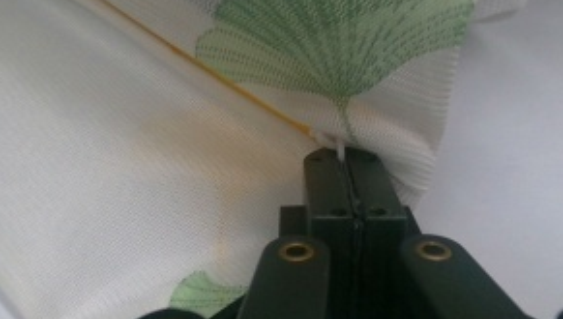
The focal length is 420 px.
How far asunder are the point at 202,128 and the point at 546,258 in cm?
12.4

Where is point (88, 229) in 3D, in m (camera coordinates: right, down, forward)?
(-0.062, 0.023, 0.139)

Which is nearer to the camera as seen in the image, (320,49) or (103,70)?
(320,49)

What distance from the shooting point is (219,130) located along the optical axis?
14.5 centimetres

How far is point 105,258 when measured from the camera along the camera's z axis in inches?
5.37

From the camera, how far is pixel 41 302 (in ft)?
0.410

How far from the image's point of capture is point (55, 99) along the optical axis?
14.7cm

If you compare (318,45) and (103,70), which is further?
(103,70)

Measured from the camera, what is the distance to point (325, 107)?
0.371ft

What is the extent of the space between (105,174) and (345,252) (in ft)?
0.316

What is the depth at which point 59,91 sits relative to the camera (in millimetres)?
147

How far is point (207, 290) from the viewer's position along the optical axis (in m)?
0.123

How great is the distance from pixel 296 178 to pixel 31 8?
11.4 cm

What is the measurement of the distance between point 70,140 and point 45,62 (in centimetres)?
3.0

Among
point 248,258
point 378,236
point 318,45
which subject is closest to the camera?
point 378,236

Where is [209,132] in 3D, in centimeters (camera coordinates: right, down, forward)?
(-2.4, -0.9, 14.5)

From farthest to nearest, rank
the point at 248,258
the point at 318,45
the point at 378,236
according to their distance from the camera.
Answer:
the point at 248,258 → the point at 318,45 → the point at 378,236

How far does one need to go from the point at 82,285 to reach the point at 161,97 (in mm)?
65

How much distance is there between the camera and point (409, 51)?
95 millimetres

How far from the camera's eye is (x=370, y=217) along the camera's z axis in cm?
7.7

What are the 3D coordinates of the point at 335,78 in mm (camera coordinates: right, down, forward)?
(14, -21, 106)
